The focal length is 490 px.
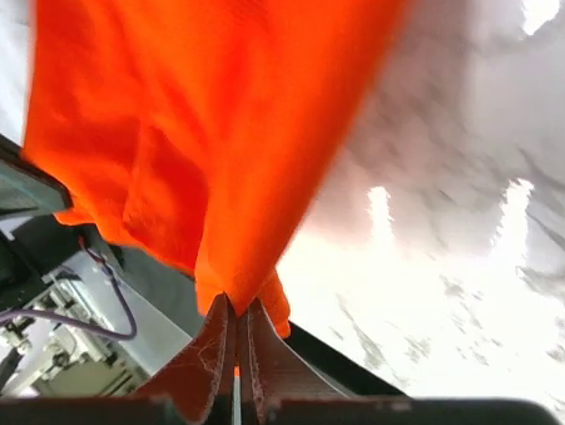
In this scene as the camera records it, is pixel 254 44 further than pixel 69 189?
No

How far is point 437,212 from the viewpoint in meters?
0.151

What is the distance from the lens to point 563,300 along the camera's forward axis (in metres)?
0.137

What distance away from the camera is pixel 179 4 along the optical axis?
0.156 metres

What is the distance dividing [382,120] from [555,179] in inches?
1.87

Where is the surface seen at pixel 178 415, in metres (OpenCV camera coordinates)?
(-0.009, 0.017, 0.039)

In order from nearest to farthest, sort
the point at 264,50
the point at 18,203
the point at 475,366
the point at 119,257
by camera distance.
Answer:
the point at 264,50
the point at 475,366
the point at 18,203
the point at 119,257

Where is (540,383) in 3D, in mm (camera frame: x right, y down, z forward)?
(85, 56, 164)

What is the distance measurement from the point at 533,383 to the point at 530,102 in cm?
10.2

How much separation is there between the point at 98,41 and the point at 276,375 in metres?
0.171

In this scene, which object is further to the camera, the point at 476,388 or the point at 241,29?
the point at 476,388

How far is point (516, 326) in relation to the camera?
0.513 feet

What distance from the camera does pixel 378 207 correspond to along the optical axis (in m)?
0.169

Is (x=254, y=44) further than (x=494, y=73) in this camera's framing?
Yes

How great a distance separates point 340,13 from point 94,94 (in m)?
0.132

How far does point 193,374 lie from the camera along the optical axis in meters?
0.084

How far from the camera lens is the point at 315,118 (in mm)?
139

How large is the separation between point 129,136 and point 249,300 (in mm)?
112

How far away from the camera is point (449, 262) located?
16.0 centimetres

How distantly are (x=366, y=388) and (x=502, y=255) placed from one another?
14.9 centimetres

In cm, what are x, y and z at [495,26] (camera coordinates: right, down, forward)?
(4.4, -3.9, 10.8)

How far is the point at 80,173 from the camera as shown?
22.1cm

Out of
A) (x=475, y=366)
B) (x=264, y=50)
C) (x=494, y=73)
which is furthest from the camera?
(x=475, y=366)
